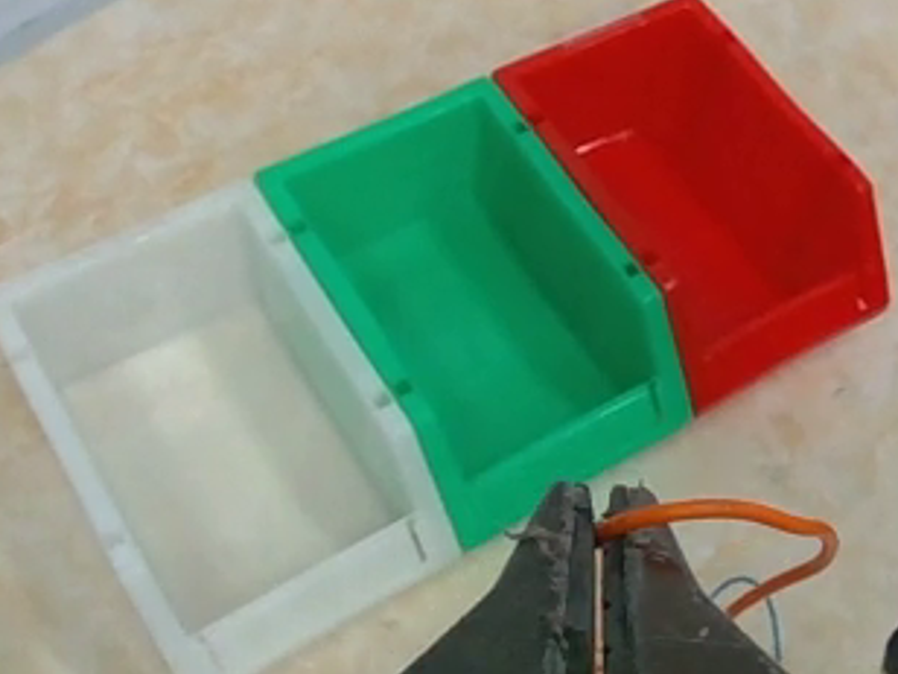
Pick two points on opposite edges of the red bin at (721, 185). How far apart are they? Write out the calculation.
True size ≈ 18.3 cm
Edges: (616, 21), (813, 345)
Size in the image = sqrt((813 - 616)^2 + (345 - 21)^2) = 379 px
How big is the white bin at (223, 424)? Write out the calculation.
True size ≈ 18.3 cm
Edges: (128, 236), (330, 628)
Size in the image = sqrt((330 - 128)^2 + (628 - 236)^2) = 441 px
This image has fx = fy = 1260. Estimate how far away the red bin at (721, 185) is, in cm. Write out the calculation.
Distance from the camera = focal length * true size / size in the image = 1260 * 18.3 / 379 = 60.8 cm
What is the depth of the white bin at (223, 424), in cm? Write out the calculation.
Distance from the camera = focal length * true size / size in the image = 1260 * 18.3 / 441 = 52.3 cm
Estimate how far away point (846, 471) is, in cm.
59.6
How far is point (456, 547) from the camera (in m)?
0.523
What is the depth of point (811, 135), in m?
0.590
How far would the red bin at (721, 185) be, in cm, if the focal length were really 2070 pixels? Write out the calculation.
Distance from the camera = focal length * true size / size in the image = 2070 * 18.3 / 379 = 99.9 cm
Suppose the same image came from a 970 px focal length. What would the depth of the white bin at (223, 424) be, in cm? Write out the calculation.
Distance from the camera = focal length * true size / size in the image = 970 * 18.3 / 441 = 40.3 cm
